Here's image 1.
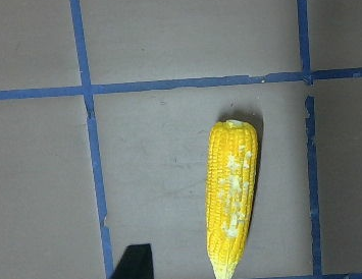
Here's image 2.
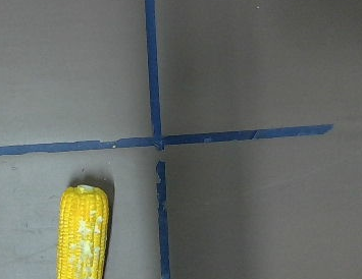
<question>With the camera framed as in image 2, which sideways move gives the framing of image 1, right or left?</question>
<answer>Left</answer>
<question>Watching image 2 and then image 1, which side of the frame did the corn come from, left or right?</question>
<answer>Left</answer>
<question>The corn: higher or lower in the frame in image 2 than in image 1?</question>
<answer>Lower</answer>
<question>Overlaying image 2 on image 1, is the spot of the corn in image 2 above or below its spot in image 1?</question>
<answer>Below</answer>
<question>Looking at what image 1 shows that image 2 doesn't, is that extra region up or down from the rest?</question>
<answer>Down</answer>
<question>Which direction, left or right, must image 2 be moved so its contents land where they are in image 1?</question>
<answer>Right</answer>
